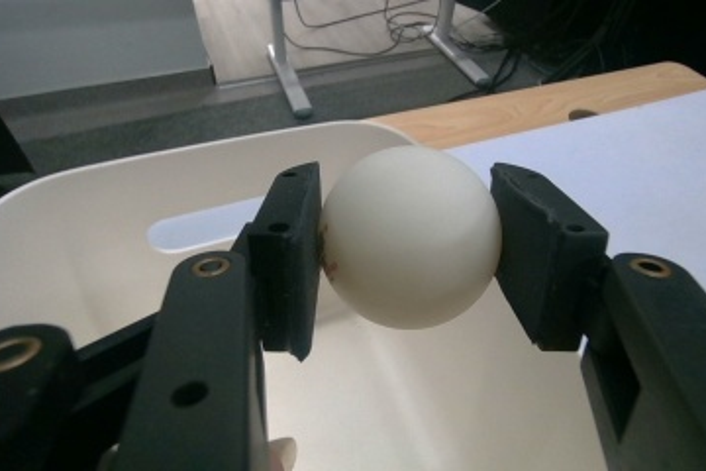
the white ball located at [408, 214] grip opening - 44 millimeters.
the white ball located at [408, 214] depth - 100 millimeters.
